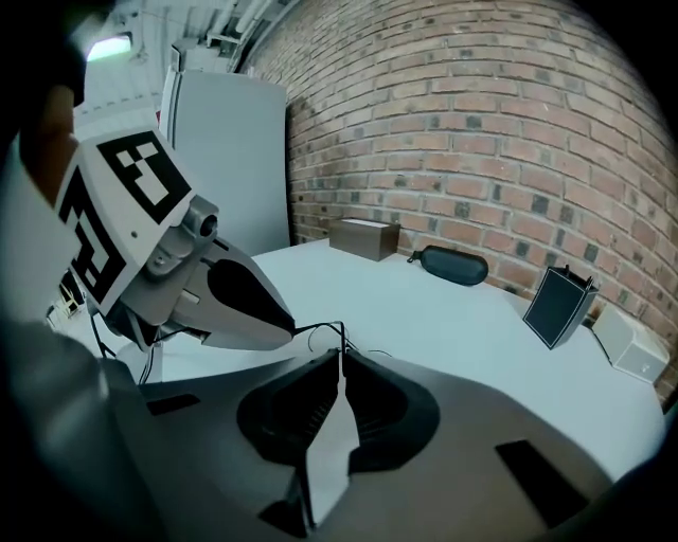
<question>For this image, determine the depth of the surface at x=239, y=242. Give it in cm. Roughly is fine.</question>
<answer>65 centimeters.</answer>
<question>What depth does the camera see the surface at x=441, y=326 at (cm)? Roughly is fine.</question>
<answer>22 centimeters.</answer>
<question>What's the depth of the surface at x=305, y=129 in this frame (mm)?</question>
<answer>601 millimeters.</answer>
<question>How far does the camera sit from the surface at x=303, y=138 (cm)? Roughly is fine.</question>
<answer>63 centimeters.</answer>
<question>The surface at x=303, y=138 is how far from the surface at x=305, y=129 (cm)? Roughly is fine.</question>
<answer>4 centimeters.</answer>
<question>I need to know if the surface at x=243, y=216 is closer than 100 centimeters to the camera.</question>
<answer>Yes.</answer>
